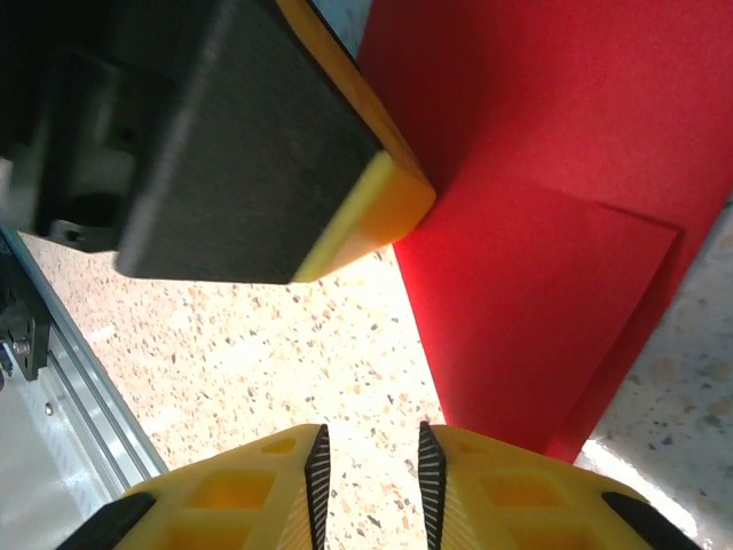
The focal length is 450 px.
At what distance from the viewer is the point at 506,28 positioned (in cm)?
10.0

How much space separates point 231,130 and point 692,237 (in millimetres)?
85

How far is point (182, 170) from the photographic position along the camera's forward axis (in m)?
0.07

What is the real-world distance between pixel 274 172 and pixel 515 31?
0.07 meters

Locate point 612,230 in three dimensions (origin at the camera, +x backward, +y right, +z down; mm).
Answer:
(-92, 50, -10)

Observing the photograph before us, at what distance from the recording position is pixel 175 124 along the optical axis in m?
0.07

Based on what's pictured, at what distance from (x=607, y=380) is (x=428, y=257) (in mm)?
51

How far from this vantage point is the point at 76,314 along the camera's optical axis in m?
0.29

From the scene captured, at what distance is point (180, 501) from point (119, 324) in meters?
0.22

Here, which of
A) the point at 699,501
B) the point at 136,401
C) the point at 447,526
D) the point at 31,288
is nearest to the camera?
the point at 447,526

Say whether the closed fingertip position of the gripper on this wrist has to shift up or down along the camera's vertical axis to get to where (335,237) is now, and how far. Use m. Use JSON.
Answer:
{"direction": "up", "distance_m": 0.043}

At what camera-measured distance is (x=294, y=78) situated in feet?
0.22

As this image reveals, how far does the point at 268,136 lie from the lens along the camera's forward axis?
7.3cm

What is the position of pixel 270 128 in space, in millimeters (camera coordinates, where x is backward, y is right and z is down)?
(-72, -16, -24)

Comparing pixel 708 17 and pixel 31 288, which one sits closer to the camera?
pixel 708 17

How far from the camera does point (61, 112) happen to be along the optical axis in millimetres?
73

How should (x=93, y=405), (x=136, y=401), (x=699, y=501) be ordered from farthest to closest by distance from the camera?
(x=93, y=405)
(x=136, y=401)
(x=699, y=501)

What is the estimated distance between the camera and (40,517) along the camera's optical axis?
413 millimetres

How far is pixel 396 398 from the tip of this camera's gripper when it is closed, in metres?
0.04

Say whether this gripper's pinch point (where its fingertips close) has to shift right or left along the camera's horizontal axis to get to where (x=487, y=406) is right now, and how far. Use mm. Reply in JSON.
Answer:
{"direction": "right", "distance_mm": 29}

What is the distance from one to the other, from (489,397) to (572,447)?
0.85 inches

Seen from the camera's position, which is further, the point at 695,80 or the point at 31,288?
the point at 31,288

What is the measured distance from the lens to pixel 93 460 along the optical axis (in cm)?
30.2

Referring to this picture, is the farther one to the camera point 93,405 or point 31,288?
point 31,288

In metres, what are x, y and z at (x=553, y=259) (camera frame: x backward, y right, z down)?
(-0.100, 0.042, -0.005)

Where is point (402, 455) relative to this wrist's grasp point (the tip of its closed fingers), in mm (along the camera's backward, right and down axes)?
(-43, 9, 19)
